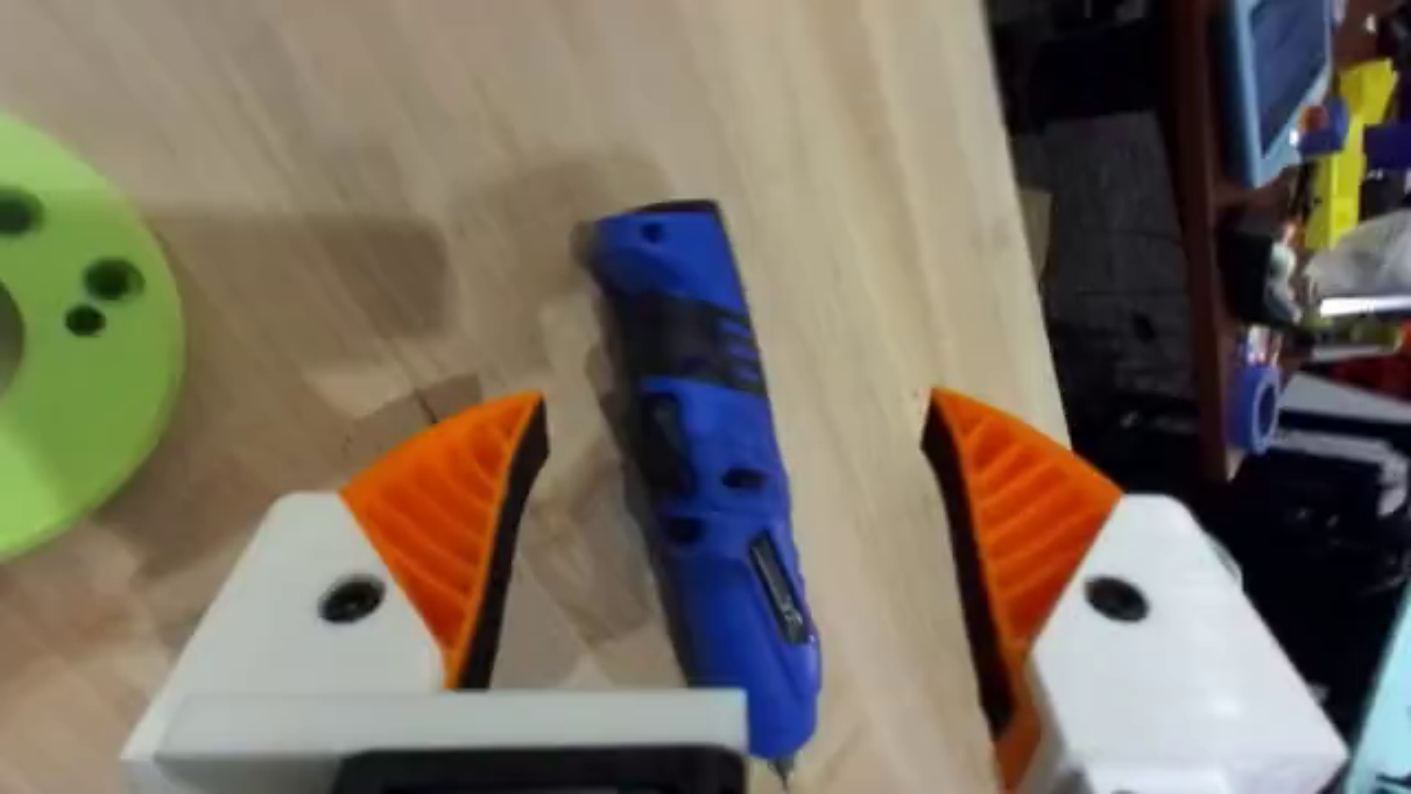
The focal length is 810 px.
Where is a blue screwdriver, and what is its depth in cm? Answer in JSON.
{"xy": [706, 519], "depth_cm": 25.5}
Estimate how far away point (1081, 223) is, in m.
2.23
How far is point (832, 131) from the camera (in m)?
0.32
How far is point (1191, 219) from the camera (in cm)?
92.5
